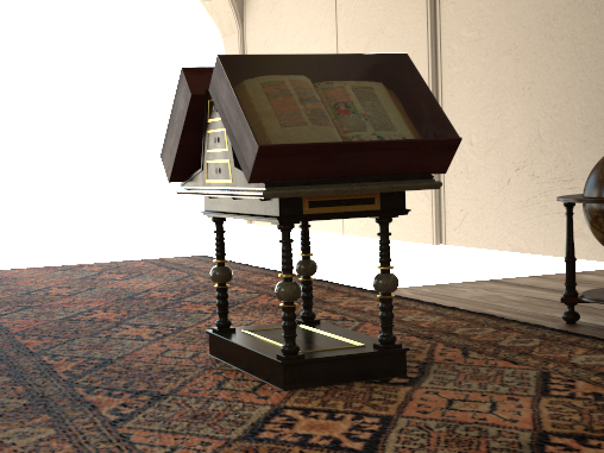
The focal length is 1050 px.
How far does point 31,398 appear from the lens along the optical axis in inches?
237

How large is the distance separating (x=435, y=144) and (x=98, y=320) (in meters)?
4.16

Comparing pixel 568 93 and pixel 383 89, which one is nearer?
pixel 383 89

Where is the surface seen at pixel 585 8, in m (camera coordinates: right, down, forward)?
(3.31, -2.54, 12.76)

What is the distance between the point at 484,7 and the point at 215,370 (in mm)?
9323

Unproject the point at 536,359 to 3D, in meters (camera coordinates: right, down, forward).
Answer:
(1.48, 0.84, 6.77)

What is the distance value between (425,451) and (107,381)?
97.0 inches

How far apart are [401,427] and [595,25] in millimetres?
8671

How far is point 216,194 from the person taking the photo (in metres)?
6.46

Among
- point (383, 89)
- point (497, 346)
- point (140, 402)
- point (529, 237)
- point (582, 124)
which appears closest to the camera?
point (140, 402)

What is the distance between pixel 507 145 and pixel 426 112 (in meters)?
8.37

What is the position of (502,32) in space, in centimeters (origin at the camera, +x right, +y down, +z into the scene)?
(263, -256, 1429)

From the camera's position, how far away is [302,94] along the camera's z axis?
6.04m

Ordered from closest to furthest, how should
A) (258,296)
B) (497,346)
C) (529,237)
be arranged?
(497,346) → (258,296) → (529,237)

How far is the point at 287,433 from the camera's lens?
5108 millimetres

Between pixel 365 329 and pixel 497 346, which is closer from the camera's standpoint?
pixel 497 346

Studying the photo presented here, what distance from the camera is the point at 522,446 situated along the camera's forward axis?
15.7 ft

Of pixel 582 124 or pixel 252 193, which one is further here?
pixel 582 124

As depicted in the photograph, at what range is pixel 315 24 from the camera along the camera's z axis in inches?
771

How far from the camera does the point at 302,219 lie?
6.02 metres

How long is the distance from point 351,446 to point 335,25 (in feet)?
47.4

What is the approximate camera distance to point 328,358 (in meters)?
6.13

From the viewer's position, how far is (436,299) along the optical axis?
995 cm
